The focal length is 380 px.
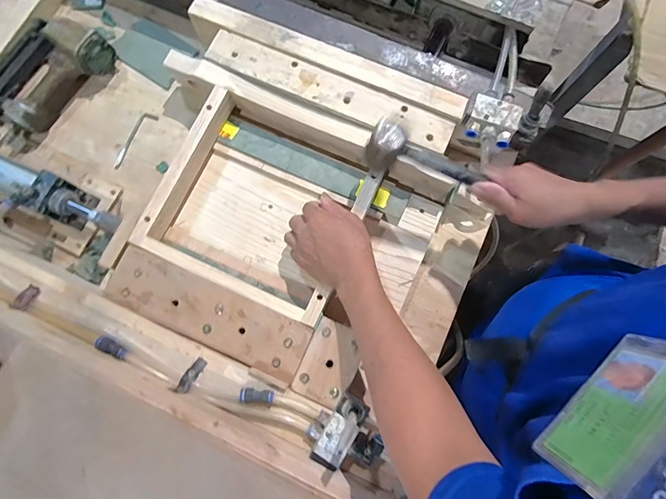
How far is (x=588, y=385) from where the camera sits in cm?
25.5

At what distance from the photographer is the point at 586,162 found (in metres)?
1.467

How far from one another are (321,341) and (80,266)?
1.312 ft

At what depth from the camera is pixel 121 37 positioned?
68.9 cm

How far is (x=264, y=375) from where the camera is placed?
0.486 metres

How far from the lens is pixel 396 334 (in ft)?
1.324

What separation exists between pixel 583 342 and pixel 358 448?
27.8cm

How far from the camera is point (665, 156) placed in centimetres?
144.0

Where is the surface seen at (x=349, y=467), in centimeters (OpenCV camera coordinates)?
(2.0, 26.6, 46.5)

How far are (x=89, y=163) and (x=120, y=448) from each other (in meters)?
0.466

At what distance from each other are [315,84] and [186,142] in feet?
0.704

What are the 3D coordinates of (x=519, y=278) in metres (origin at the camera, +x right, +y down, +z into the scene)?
(0.355, 0.054, 0.727)

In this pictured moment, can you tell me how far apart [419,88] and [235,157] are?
30.5 cm

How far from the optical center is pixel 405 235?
59.4cm

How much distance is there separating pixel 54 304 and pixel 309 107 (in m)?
0.443

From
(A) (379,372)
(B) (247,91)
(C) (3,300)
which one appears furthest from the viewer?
(B) (247,91)

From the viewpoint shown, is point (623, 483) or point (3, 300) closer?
point (623, 483)

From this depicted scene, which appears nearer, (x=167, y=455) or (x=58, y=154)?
(x=167, y=455)

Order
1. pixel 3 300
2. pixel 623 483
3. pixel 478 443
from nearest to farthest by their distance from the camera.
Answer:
pixel 623 483, pixel 478 443, pixel 3 300

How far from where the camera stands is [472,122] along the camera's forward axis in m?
0.537

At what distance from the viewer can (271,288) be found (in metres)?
0.558

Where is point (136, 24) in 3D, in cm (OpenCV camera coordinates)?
(-35.8, -41.1, 69.6)

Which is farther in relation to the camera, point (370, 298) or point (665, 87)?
point (665, 87)
